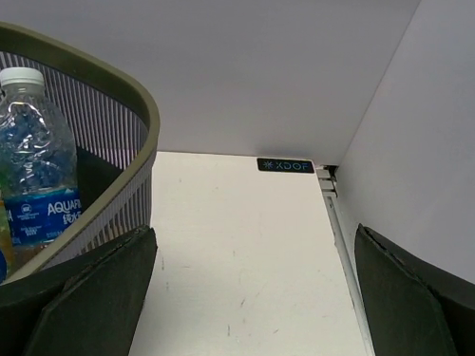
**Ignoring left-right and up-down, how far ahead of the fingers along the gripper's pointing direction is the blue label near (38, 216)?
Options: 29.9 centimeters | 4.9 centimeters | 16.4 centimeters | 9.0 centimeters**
9.0 centimeters

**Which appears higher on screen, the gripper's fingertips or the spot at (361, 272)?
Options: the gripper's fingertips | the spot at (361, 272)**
the gripper's fingertips

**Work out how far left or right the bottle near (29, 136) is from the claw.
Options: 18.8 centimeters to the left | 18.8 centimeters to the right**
18.8 centimeters to the left

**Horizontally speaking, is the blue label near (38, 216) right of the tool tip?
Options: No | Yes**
No

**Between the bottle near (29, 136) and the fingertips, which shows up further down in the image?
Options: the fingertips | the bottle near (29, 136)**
the fingertips

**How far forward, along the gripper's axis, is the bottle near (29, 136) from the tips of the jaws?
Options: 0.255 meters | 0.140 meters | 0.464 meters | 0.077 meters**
0.140 meters

